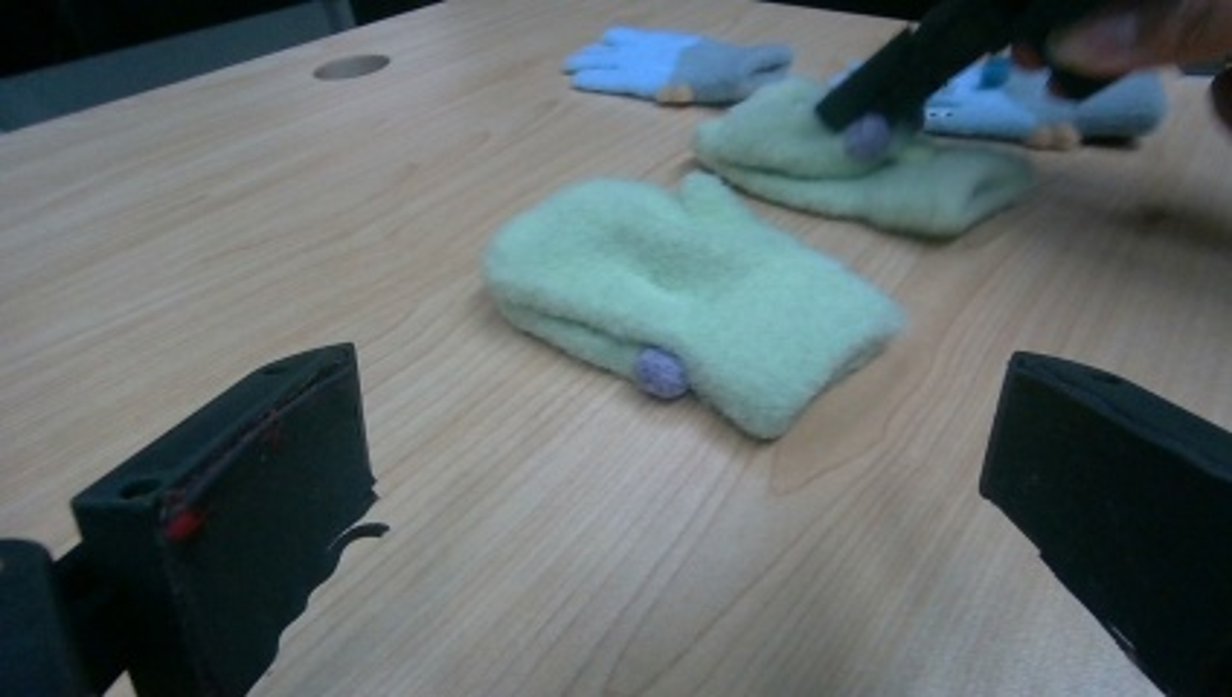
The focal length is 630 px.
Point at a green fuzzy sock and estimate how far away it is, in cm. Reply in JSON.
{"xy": [934, 187], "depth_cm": 21.4}
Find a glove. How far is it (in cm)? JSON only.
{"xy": [661, 65], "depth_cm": 34.4}
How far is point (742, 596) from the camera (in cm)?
12.9
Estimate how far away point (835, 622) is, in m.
0.12
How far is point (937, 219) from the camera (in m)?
0.21
